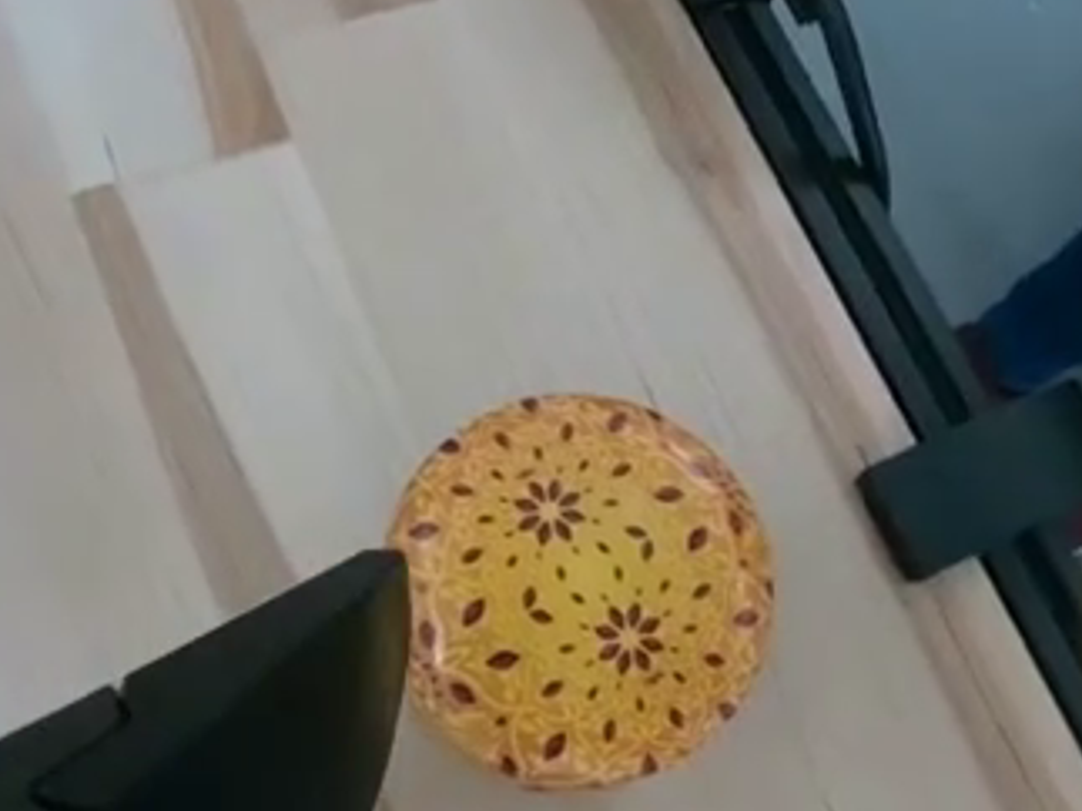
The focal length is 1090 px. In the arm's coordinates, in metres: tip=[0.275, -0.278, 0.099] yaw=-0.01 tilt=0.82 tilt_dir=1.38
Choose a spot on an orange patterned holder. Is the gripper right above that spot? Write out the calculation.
Orange patterned holder: pixel (581, 588)
Going straight down, the gripper lands at: (650, 725)
Gap right in the image ~ -0.012 m
Gap up in the image ~ 0.020 m
Image right, in the arm's axes = (cos(yaw), sin(yaw)) = (cos(-0.01), sin(-0.01)) = (1.000, -0.010)
Image up, in the arm's axes = (-sin(yaw), cos(yaw)) = (0.010, 1.000)
Move = gap right * image right + gap up * image up = -0.012 * (1.000, -0.010) + 0.020 * (0.010, 1.000) = (-0.012, 0.020) m
Goal = tip + move = (0.275, -0.278) + (-0.012, 0.020) = (0.263, -0.258) m
Length of the move = sqrt((-0.012)**2 + 0.020**2) = 0.023 m
Lined up (within 0.02 m)? 0.023 >= 0.02, so no
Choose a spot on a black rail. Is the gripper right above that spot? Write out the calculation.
Black rail: pixel (922, 380)
Going straight down, the gripper lands at: (650, 725)
Gap right in the image ~ 0.069 m
Gap up in the image ~ 0.086 m
Image right, in the arm's axes = (cos(yaw), sin(yaw)) = (cos(-0.01), sin(-0.01)) = (1.000, -0.010)
Image up, in the arm's axes = (-sin(yaw), cos(yaw)) = (0.010, 1.000)
Move = gap right * image right + gap up * image up = 0.069 * (1.000, -0.010) + 0.086 * (0.010, 1.000) = (0.070, 0.085) m
Goal = tip + move = (0.275, -0.278) + (0.070, 0.085) = (0.345, -0.193) m
Length of the move = sqrt(0.070**2 + 0.085**2) = 0.110 m
Lined up (within 0.02 m)? 0.110 >= 0.02, so no
